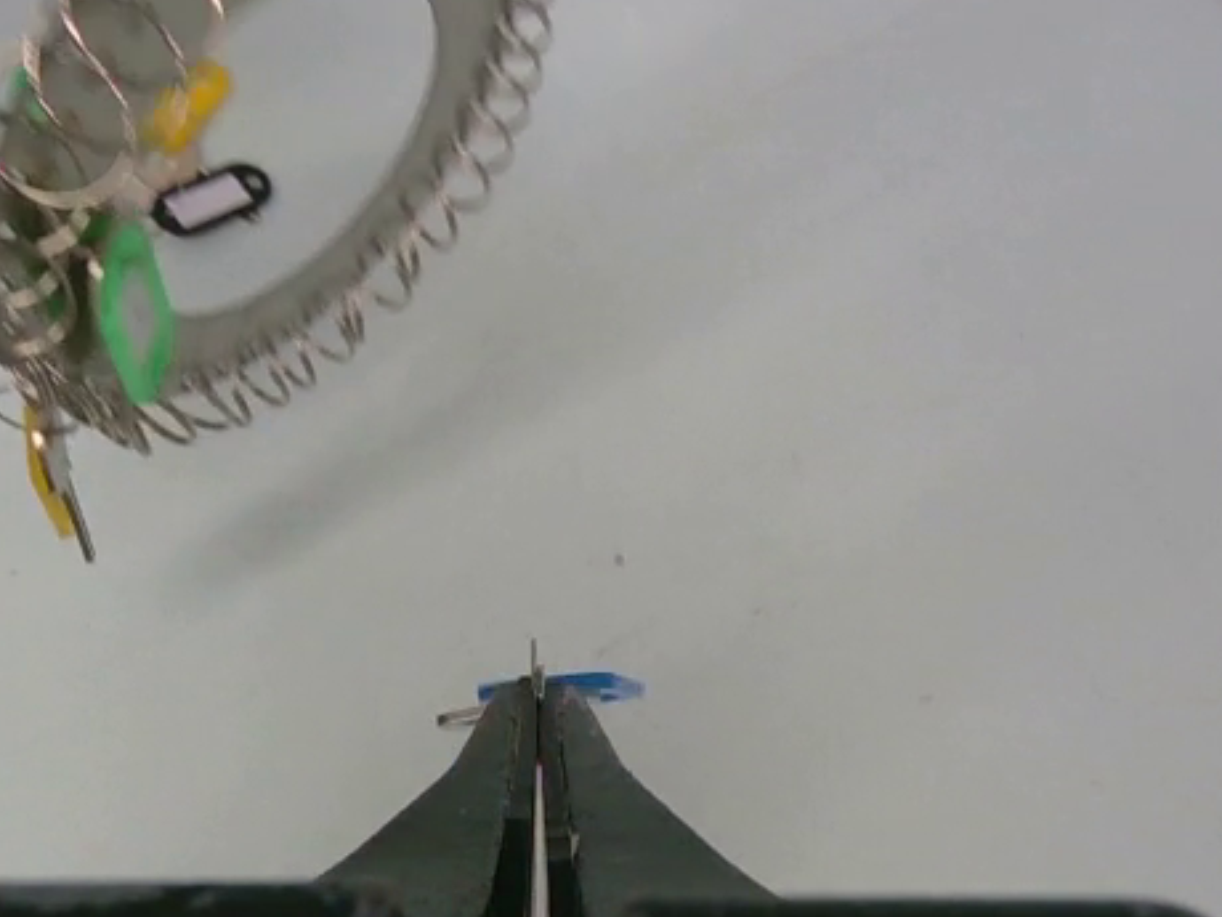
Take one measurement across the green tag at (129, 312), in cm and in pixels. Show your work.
Real size: about 1.4 cm
Edge pixels: (96, 312), (174, 312)
Size in pixels = 174 - 96 = 78 px
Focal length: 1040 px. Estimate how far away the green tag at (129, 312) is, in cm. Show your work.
Distance from the camera = focal length * real size / size in pixels = 1040 * 1.4 / 78 = 18.7 cm
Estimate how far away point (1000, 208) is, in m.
0.470
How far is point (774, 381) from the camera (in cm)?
42.8
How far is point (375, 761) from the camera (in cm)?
36.1
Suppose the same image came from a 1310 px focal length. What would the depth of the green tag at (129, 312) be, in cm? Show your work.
Distance from the camera = focal length * real size / size in pixels = 1310 * 1.4 / 78 = 23.5 cm
